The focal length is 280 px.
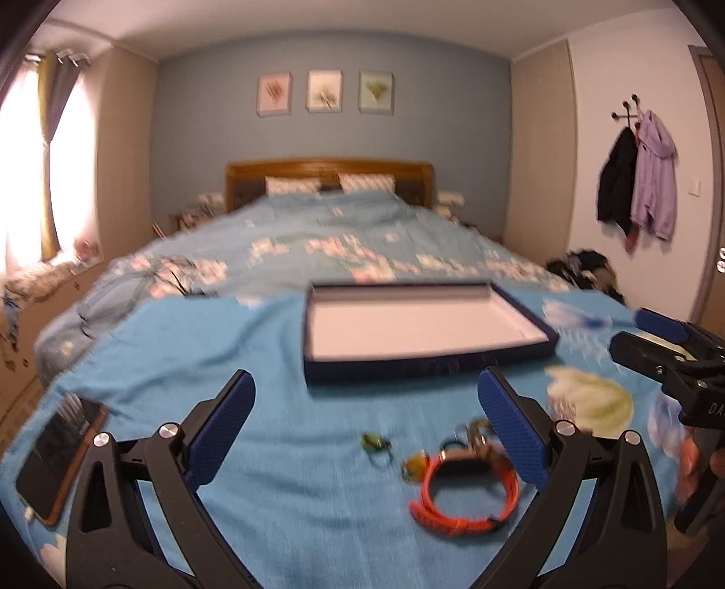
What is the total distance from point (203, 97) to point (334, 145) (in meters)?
1.43

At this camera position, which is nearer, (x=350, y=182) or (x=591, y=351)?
(x=591, y=351)

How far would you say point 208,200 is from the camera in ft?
7.29

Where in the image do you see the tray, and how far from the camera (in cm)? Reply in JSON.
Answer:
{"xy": [423, 333], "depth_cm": 34.8}

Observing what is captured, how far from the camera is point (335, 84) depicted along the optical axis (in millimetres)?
1942

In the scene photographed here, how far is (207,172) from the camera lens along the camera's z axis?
211.8cm

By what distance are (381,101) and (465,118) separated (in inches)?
31.72

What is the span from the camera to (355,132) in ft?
7.02

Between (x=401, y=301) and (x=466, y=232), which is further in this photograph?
(x=466, y=232)

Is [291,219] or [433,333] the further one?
[291,219]

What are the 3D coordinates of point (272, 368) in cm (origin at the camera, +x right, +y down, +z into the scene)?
(-9.6, 7.9, 27.0)

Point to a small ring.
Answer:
(376, 446)

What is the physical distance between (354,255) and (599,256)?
162.6 cm

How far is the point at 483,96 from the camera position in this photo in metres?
2.05

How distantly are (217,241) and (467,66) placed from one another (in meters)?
2.69

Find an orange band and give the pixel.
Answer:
(462, 496)

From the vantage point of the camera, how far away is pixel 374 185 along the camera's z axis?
2096 mm

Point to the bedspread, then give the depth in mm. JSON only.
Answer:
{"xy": [253, 363], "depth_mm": 274}

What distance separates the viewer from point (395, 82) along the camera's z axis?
1.97 m

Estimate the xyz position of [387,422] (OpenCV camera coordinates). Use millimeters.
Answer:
(18, 109, 214)

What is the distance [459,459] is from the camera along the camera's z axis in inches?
6.18
